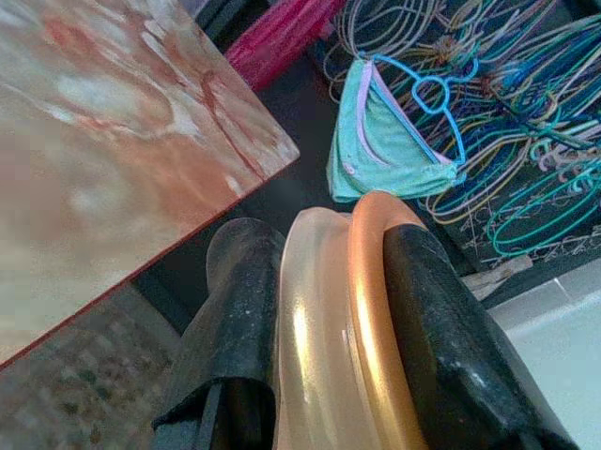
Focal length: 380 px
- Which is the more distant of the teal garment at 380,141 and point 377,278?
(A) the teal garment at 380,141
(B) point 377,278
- A
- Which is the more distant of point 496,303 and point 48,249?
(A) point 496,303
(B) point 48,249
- A
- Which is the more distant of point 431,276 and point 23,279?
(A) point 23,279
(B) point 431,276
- A
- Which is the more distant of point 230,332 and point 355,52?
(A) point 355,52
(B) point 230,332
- A
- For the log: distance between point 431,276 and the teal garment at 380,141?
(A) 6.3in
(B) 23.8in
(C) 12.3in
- B
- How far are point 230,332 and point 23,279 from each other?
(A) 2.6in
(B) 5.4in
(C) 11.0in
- B
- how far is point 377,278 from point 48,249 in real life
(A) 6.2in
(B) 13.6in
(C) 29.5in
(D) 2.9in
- A
